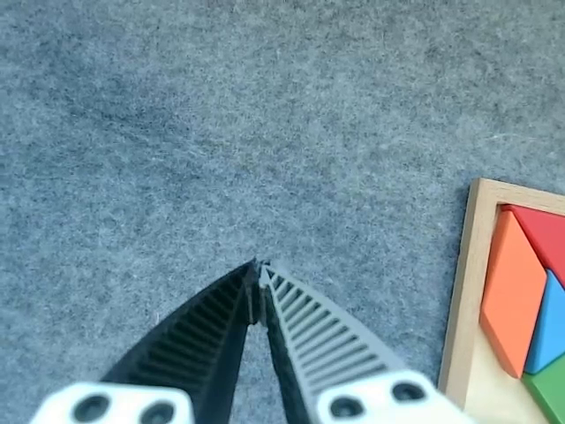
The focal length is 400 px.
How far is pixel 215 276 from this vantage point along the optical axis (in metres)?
0.18

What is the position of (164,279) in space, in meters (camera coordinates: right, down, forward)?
(-0.054, 0.031, 0.183)

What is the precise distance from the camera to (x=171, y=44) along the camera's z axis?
19.5cm

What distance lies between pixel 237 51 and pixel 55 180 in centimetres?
10.6

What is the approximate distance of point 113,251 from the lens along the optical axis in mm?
183

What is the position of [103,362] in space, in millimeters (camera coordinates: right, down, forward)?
(-80, 67, 178)

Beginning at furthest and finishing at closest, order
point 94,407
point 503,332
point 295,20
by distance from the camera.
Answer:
point 295,20, point 503,332, point 94,407

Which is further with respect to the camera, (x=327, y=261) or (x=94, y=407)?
(x=327, y=261)

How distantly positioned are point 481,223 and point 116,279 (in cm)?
16.9

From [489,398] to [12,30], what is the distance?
0.935 ft

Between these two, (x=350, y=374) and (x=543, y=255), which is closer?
(x=350, y=374)

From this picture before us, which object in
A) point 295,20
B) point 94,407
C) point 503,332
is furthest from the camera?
point 295,20

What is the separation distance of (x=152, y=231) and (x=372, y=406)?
14.0cm

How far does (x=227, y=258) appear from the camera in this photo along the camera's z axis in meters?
0.18

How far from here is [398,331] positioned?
0.19 m

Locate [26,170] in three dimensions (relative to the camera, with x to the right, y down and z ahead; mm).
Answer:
(-119, -19, 186)

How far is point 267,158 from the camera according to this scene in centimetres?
19.1

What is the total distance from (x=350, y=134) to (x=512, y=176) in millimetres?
83

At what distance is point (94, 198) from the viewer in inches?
7.30

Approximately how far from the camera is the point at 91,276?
181 millimetres

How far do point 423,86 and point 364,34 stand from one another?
0.129 ft

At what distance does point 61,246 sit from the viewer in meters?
0.18

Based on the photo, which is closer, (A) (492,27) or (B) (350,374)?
(B) (350,374)
